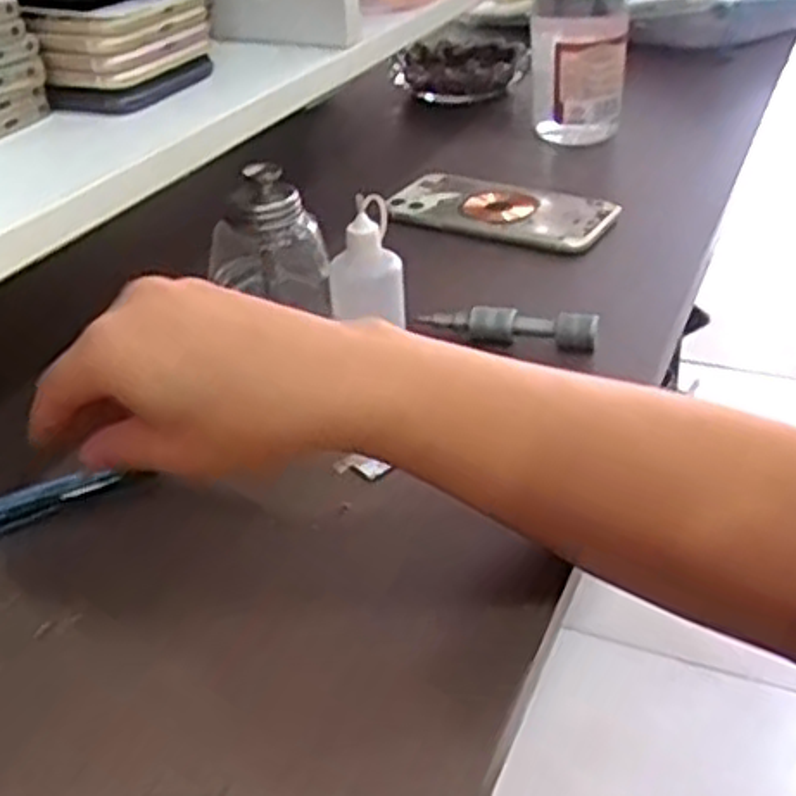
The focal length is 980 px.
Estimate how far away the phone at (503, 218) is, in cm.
65.6
